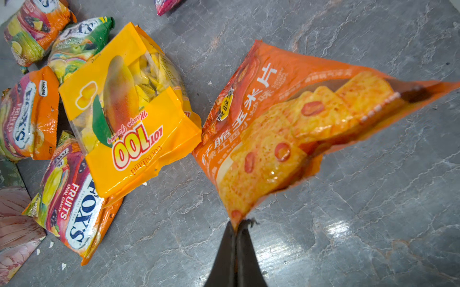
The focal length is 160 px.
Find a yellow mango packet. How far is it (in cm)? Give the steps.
Pixel: (136, 124)
Edge pixels: (91, 59), (160, 168)
Apparent size = sqrt((160 - 91)^2 + (168 - 59)^2) = 129 px
Real size: about 15.4 cm
Depth = focal length * real size / apparent size = 160 * 15.4 / 129 = 19.1 cm
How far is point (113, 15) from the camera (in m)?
0.299
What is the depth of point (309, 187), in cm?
18.4
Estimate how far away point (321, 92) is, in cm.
7.6
